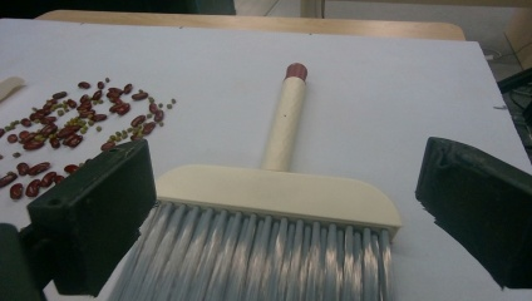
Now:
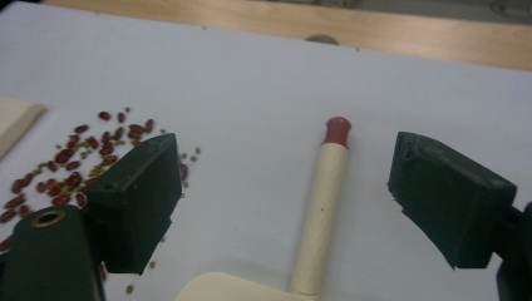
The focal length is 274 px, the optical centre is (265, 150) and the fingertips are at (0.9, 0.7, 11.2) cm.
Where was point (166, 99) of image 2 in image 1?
[144, 71]
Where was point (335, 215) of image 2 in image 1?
[297, 121]
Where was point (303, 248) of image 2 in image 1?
[269, 143]
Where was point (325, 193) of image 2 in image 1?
[287, 105]
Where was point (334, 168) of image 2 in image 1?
[294, 91]
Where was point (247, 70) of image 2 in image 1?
[218, 50]
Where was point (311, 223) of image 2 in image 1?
[276, 125]
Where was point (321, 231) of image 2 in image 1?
[285, 129]
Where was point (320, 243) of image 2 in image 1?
[284, 137]
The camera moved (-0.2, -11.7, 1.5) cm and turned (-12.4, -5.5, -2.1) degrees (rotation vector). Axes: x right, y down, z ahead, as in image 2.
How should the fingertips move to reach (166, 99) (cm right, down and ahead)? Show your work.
Match in image 1: (144, 71)
Lens distortion: small
Corrected for the turn = (144, 71) rotated by (12.4, 5.5, 2.1) degrees = (169, 2)
Disparity in y = 2 - 99 = -97 px
Pixels from centre = 2 - 150 = -148 px
Depth = (focal length * move down - pixels from centre * move ahead) / disparity = (274 * (-11.7) - (-148) * 1.5) / (-97) = (-3205.8 - (-222)) / (-97) = -2983.8 / (-97) = 30.8 cm
Right of the camera = (x - centre x) * depth / focal length = (166 - 265) * 30.8 / 274 = -11.1 cm
Down from the camera = (y - centre y) * depth / focal length = (99 - 150) * 30.8 / 274 = -5.7 cm
From the fingertips = (right, down, depth) - fingertips = (-11.1, -5.7, 30.8) - (0.9, 0.7, 11.2) = (-12.0, -6.4, 19.6) cm
If I closed now, would that point be between the fingertips? no
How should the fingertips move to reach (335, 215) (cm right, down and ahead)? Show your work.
Match in image 1: (297, 121)
Lens distortion: small
Corrected for the turn = (297, 121) rotated by (12.4, 5.5, 2.1) degrees = (329, 59)
Disparity in y = 59 - 215 = -156 px
Pixels from centre = 59 - 150 = -91 px
Depth = (focal length * move down - pixels from centre * move ahead) / disparity = (274 * (-11.7) - (-91) * 1.5) / (-156) = (-3205.8 - (-136.5)) / (-156) = -3069.3 / (-156) = 19.7 cm
Right of the camera = (x - centre x) * depth / focal length = (335 - 265) * 19.7 / 274 = 5.0 cm
Down from the camera = (y - centre y) * depth / focal length = (215 - 150) * 19.7 / 274 = 4.7 cm
From the fingertips = (right, down, depth) - fingertips = (5.0, 4.7, 19.7) - (0.9, 0.7, 11.2) = (4.1, 4.0, 8.5) cm
If I closed now, would that point be between the fingertips? no
